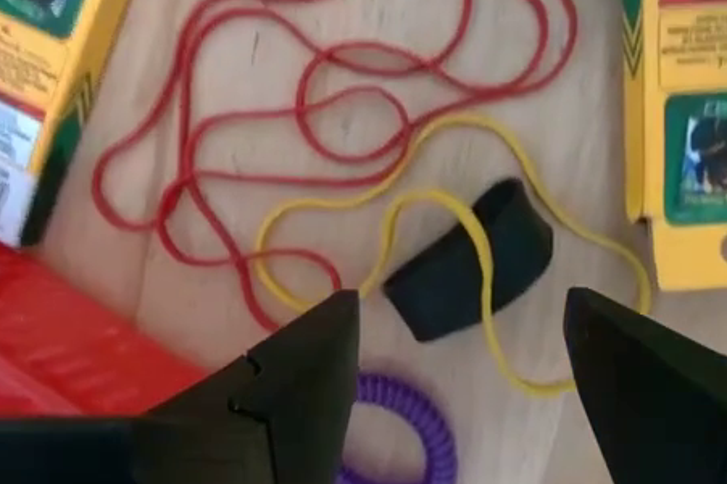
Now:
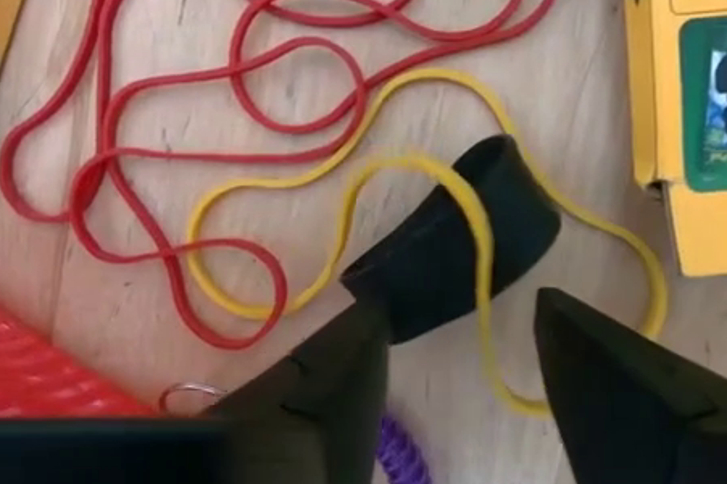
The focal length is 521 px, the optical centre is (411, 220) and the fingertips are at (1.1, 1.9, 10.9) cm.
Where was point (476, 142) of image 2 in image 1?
[494, 183]
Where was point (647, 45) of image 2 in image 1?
[639, 112]
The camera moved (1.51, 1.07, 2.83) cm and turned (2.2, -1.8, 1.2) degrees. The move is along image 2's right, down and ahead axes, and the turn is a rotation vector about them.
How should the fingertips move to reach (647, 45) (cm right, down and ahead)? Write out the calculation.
Same point in image 1: (639, 112)
Lens distortion: small
With the camera's turn undone = (639, 112) rotated by (-2.2, 1.8, -1.2) degrees = (655, 126)
Parallax in y = 126 - 45 = 81 px
Pixels from centre = 126 - 220 = -94 px
Depth = (focal length × move down - pixels from centre × move ahead) / parallax = (521 × 1.07 - (-94) × 2.83) / 81 = (557.47 - (-266.02)) / 81 = 823.49 / 81 = 10.2 cm
Right of the camera = (x - centre x) × depth / focal length = (647 - 411) × 10.2 / 521 = 4.6 cm
Down from the camera = (y - centre y) × depth / focal length = (45 - 220) × 10.2 / 521 = -3.4 cm
Offset = (right, down, depth) - fingertips = (4.6, -3.4, 10.2) - (1.1, 1.9, 10.9) = (3.5, -5.3, -0.7) cm
Between the fingers? no
